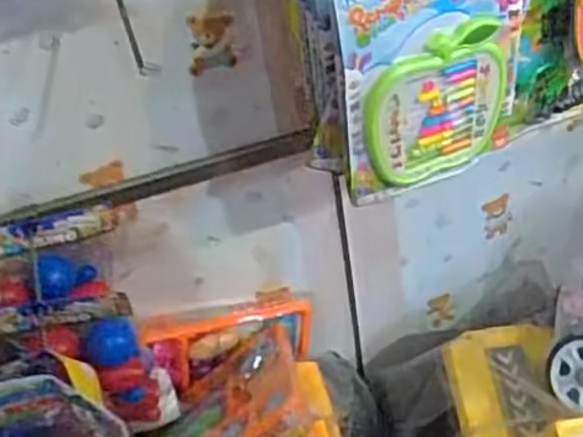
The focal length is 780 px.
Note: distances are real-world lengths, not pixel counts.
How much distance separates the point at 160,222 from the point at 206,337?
0.221m

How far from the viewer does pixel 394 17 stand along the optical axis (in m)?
0.755

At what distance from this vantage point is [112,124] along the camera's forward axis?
1.118 metres

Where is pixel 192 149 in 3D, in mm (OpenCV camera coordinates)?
(-137, -102, 1169)

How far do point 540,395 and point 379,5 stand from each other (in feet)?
2.512

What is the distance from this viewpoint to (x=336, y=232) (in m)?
1.368

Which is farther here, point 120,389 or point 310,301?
point 310,301

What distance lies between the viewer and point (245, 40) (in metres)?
1.086

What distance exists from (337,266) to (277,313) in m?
0.136

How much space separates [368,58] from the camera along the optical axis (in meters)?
0.778

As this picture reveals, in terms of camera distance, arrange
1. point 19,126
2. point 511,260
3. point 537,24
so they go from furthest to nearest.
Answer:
point 511,260 > point 19,126 > point 537,24

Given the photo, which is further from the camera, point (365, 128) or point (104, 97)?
point (104, 97)

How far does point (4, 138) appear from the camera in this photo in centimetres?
108.9

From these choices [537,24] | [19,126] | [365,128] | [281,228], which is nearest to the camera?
[365,128]

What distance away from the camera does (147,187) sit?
3.779 ft

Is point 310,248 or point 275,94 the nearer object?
point 275,94

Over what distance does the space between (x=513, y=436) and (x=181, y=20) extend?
0.796m

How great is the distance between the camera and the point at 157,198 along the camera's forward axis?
3.975ft

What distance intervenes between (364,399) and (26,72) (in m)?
0.849

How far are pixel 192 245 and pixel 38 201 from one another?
0.252 meters

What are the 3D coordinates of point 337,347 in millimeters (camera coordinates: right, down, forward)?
(94, 249, 1549)

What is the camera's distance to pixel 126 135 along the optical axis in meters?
1.133

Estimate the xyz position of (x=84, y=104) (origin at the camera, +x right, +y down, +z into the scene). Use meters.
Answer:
(-0.265, -0.152, 1.090)
